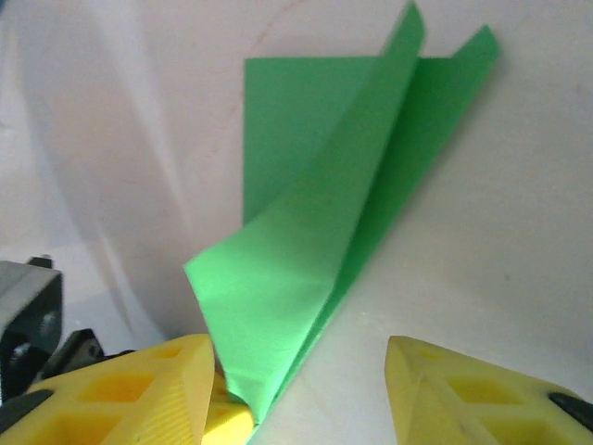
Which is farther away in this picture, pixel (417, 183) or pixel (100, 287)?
pixel (100, 287)
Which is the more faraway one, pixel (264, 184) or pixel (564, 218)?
pixel (264, 184)
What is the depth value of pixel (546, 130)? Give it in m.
0.089m
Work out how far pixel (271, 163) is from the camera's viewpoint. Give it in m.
0.144m
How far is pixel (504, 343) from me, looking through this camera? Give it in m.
0.105m
